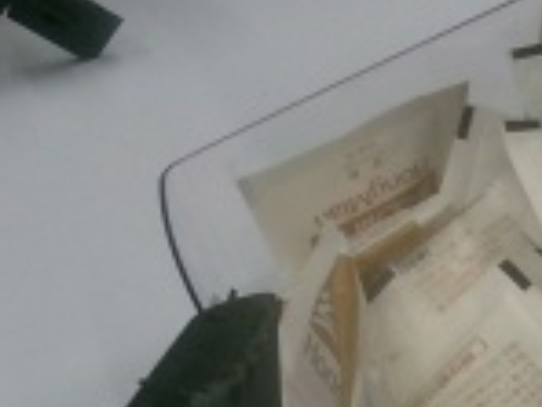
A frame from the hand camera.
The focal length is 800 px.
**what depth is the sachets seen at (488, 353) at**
16.3 centimeters

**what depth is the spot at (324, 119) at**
21.0 centimeters

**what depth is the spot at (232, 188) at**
21.0 centimeters

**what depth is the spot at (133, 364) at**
23.3 centimeters

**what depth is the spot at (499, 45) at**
21.9 centimeters

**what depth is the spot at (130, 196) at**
29.0 centimeters

